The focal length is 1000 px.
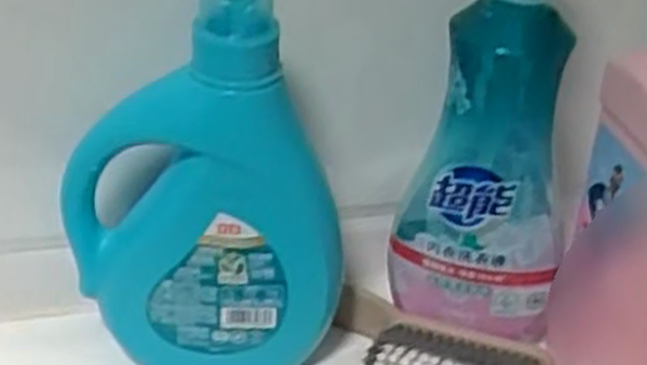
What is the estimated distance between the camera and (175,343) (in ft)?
1.884

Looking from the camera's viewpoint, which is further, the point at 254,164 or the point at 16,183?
the point at 16,183

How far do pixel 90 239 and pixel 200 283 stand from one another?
7.3cm

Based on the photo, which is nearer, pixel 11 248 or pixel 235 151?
pixel 235 151

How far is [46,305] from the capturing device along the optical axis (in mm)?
634

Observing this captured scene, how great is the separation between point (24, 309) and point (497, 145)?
1.017 ft

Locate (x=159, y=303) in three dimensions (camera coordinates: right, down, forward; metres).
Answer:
(-0.092, 0.067, 0.560)

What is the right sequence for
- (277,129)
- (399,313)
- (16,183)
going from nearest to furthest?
(277,129)
(399,313)
(16,183)

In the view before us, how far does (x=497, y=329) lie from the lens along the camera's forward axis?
0.605 meters

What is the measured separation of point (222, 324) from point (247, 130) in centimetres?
11.6

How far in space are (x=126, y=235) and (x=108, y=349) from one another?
0.322 ft

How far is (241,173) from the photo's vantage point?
1.766ft

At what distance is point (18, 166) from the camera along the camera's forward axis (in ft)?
2.284

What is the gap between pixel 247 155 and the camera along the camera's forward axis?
532mm

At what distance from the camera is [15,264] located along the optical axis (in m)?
0.616

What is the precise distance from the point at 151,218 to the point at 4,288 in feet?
0.426

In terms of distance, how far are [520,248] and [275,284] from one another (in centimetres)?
14.4

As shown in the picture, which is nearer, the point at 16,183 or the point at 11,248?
the point at 11,248

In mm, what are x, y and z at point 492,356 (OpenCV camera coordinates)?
(97, 100, 571)

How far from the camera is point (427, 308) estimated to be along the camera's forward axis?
2.022 ft

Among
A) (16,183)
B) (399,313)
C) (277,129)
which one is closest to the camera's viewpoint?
(277,129)

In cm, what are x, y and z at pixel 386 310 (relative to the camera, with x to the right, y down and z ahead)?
(3.9, 7.9, 61.5)

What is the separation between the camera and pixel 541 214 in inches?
22.57
